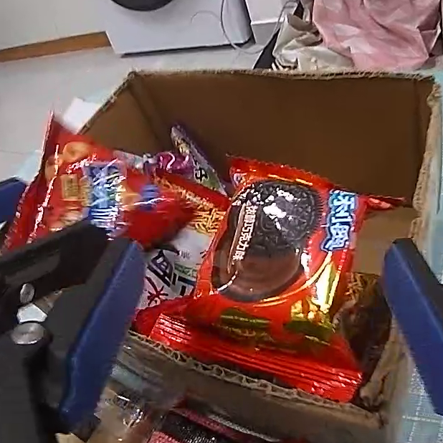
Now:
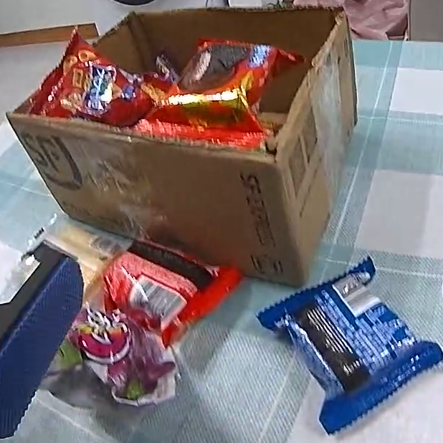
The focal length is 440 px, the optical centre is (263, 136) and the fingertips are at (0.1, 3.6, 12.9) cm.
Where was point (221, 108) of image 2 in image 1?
[289, 330]
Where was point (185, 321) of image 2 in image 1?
out of view
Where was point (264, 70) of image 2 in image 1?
[351, 252]
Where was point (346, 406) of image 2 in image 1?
out of view
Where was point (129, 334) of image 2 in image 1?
out of view
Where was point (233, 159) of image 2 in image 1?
[315, 413]
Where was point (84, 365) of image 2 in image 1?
out of view
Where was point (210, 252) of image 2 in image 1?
[267, 428]
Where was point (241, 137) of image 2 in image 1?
[322, 377]
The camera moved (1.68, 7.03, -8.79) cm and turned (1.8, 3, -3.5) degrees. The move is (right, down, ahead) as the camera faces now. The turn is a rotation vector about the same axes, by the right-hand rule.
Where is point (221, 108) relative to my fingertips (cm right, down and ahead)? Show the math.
In image 1: (289, 330)
Lens distortion: significant, but it mostly cancels in the depth
With the camera's turn undone = (289, 330) rotated by (-1.8, -3, 3.5) degrees = (254, 347)
Parallax in y = 347 - 108 = 239 px
Pixels from centre = 347 - 136 = 211 px
Depth = (focal length * move down - pixels from centre * move ahead) / parallax = (440 * 7.03 - 211 * (-8.79)) / 239 = (3093.2 - (-1854.69)) / 239 = 4947.89 / 239 = 20.7 cm
Right of the camera = (x - centre x) * depth / focal length = (221 - 263) * 20.7 / 440 = -2.0 cm
Down from the camera = (y - centre y) * depth / focal length = (108 - 136) * 20.7 / 440 = -1.3 cm
From the fingertips = (right, down, depth) - fingertips = (-2.0, -1.3, 20.7) - (0.1, 3.6, 12.9) = (-2.1, -4.9, 7.8) cm
Would closing now pinch that exact spot? no
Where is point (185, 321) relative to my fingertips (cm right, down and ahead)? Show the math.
In image 1: out of view, so can't triangulate
Depth by eye ≈ 21.7 cm
Right of the camera ≈ -4.2 cm
Down from the camera ≈ 9.8 cm
From the fingertips = (right, down, depth) - fingertips = (-4.2, 9.8, 21.7) - (0.1, 3.6, 12.9) = (-4.3, 6.2, 8.8) cm
Would closing now pinch that exact spot? no
